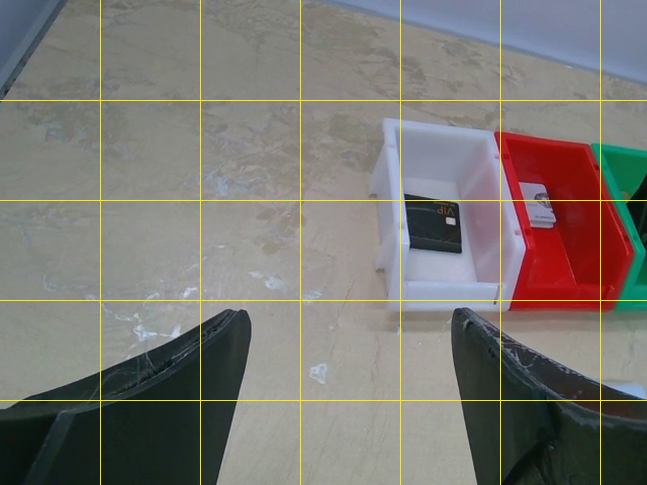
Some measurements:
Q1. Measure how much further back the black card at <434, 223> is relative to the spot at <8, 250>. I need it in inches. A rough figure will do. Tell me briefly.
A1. About 3 inches further away.

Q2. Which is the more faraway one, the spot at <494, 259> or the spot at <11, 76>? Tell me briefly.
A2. Looks like the spot at <11, 76>.

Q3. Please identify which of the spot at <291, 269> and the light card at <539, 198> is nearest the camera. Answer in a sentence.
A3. It looks like the spot at <291, 269> is nearer.

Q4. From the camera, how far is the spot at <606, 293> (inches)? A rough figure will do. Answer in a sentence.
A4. I'd say 16 inches.

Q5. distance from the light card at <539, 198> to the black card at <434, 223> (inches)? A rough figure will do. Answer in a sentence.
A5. It's about 6 inches.

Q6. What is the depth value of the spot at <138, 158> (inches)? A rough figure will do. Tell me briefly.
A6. 18 inches from the camera.

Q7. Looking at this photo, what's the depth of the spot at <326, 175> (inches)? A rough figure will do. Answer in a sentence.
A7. It's roughly 19 inches from the lens.

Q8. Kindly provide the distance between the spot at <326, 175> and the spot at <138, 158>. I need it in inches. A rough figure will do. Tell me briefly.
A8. About 7 inches, straight-line.

